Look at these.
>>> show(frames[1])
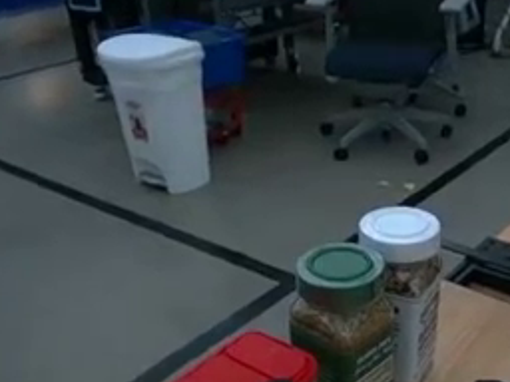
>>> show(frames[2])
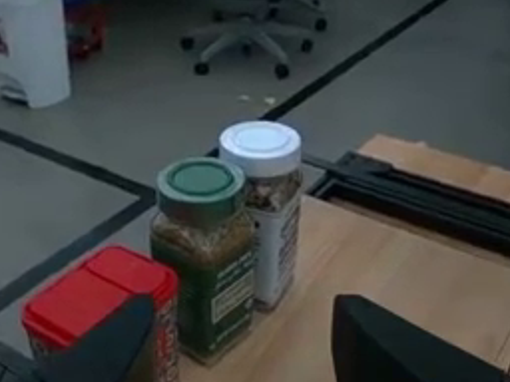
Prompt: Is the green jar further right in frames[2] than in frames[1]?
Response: no

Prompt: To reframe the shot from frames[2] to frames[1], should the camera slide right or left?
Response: left

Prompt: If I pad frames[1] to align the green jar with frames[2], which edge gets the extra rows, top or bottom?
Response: bottom

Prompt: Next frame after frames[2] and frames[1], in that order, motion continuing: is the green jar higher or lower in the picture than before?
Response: lower

